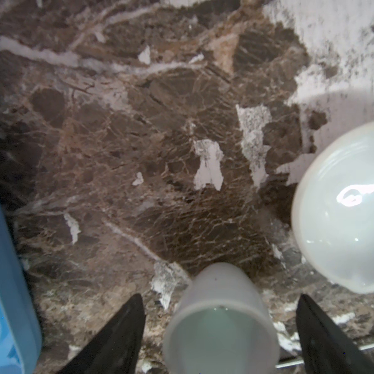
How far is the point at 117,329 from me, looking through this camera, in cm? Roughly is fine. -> 8
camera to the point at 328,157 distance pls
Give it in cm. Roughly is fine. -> 7
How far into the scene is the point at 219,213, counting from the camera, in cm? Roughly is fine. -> 11
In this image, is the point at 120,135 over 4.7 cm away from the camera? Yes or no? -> yes
